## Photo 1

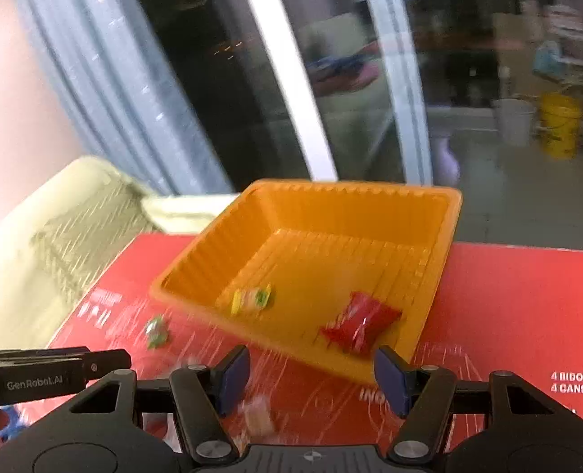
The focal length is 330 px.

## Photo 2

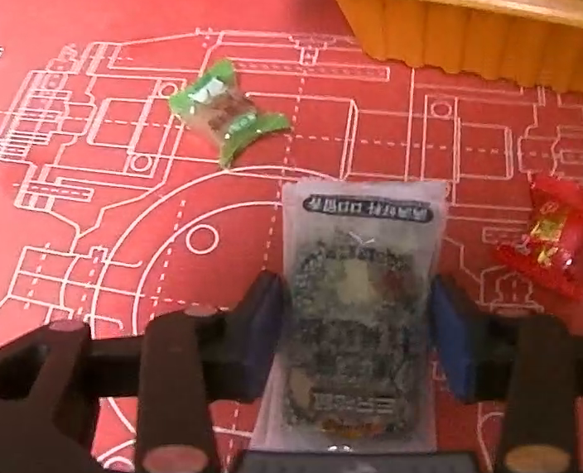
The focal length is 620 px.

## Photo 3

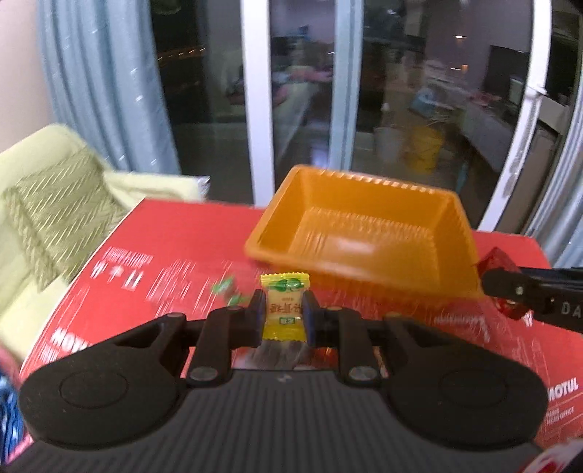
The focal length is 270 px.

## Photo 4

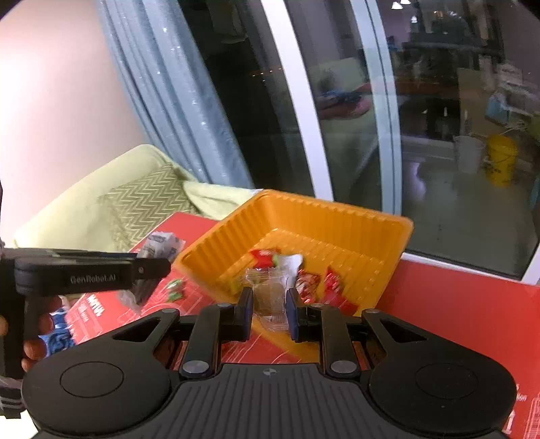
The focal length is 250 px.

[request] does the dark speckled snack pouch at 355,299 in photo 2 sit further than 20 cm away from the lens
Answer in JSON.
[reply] {"value": false}
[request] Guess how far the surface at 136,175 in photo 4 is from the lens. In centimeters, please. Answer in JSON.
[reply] {"value_cm": 111.4}
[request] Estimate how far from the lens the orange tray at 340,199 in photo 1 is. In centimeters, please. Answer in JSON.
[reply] {"value_cm": 37.9}
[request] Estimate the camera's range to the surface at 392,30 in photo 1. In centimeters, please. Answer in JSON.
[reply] {"value_cm": 75.8}
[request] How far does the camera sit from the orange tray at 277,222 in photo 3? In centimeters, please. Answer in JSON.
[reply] {"value_cm": 34.5}
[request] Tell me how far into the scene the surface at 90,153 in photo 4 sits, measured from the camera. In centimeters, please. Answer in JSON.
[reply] {"value_cm": 109.9}
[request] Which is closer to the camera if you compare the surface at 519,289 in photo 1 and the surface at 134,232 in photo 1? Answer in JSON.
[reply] {"value": "surface at 519,289 in photo 1"}
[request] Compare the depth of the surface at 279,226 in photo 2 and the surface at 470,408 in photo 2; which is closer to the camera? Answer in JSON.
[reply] {"value": "surface at 470,408 in photo 2"}
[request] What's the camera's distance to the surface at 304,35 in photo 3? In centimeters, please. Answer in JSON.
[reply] {"value_cm": 78.0}
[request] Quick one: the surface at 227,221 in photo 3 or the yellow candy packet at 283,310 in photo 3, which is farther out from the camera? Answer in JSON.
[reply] {"value": "surface at 227,221 in photo 3"}
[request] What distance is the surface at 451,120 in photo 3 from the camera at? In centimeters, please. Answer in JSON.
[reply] {"value_cm": 89.3}
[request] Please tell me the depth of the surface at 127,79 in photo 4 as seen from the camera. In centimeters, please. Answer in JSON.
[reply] {"value_cm": 102.6}
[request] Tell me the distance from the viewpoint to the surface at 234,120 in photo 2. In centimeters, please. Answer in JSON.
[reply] {"value_cm": 22.6}
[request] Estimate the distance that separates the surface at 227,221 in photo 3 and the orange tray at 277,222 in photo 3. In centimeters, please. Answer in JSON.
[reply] {"value_cm": 11.2}
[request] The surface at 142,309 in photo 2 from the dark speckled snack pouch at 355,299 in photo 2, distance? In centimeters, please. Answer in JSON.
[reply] {"value_cm": 9.1}
